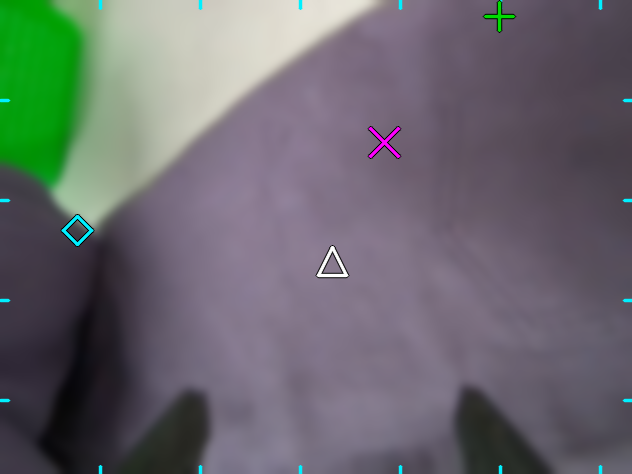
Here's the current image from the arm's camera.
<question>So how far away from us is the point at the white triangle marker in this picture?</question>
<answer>about 20.3 centimetres</answer>
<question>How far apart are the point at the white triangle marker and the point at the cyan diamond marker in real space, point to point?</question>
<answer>about 20.9 centimetres</answer>
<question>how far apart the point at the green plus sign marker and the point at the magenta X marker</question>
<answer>about 7.7 centimetres</answer>
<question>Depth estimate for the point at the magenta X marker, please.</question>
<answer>about 19.3 centimetres</answer>
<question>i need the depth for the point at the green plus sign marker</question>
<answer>about 16.5 centimetres</answer>
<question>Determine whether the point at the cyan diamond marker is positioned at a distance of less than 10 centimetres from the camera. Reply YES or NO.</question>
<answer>NO</answer>
